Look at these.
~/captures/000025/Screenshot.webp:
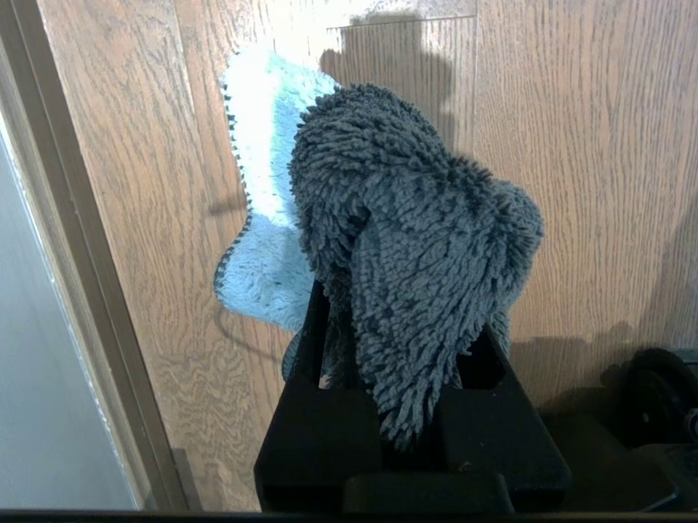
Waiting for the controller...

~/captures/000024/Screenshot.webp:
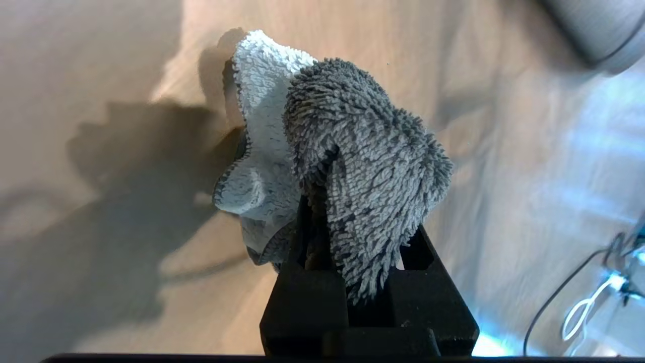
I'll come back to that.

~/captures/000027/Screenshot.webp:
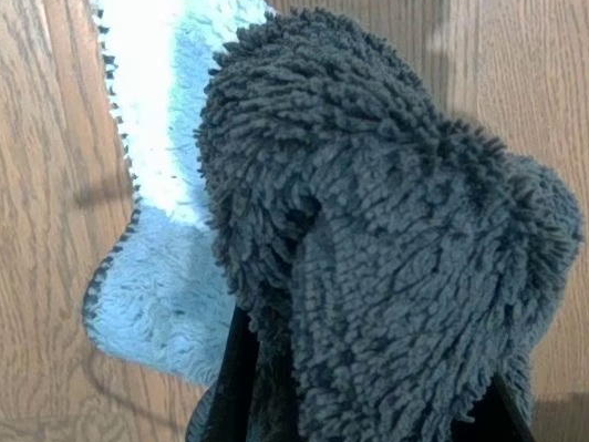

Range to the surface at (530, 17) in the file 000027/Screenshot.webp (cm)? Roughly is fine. Approximately 46 cm
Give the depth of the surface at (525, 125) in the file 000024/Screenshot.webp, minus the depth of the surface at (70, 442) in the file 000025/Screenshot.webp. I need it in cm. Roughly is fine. -8 cm
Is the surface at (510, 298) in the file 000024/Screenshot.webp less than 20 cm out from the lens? No
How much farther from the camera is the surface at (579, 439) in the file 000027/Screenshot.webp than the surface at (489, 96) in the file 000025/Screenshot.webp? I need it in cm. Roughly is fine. 11 cm
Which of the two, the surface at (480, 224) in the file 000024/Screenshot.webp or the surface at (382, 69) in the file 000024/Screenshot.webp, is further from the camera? The surface at (480, 224) in the file 000024/Screenshot.webp
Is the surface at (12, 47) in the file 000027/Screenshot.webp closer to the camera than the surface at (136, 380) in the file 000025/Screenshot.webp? Yes
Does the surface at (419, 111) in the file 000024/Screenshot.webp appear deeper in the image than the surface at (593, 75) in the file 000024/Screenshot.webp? No
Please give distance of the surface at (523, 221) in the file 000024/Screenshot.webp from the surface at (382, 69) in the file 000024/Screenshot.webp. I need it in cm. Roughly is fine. Approximately 40 cm
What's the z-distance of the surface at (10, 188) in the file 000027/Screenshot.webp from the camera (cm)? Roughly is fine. Approximately 51 cm
